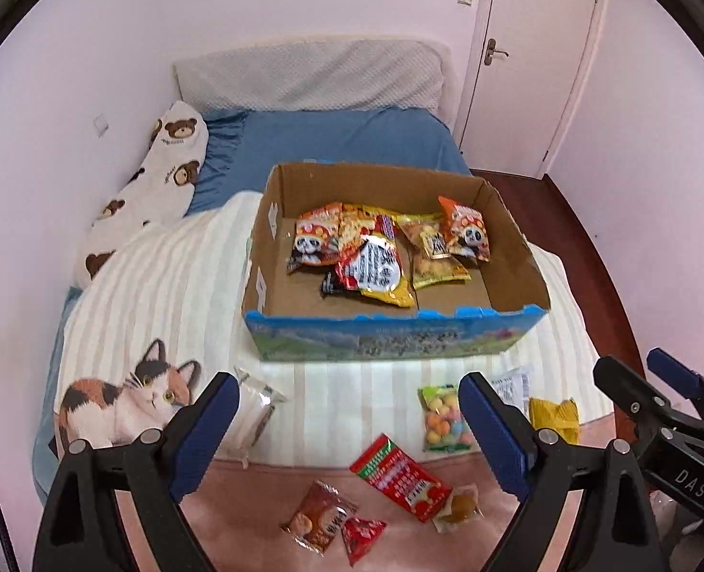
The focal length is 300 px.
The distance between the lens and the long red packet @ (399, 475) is 11.6 in.
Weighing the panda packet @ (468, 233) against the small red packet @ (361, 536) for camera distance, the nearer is the small red packet.
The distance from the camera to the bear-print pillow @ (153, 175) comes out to 39.2 in.
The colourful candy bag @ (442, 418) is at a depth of 12.9 in.
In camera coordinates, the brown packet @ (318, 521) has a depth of 10.5 in.
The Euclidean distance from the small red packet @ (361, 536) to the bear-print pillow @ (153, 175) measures 54.4 in.
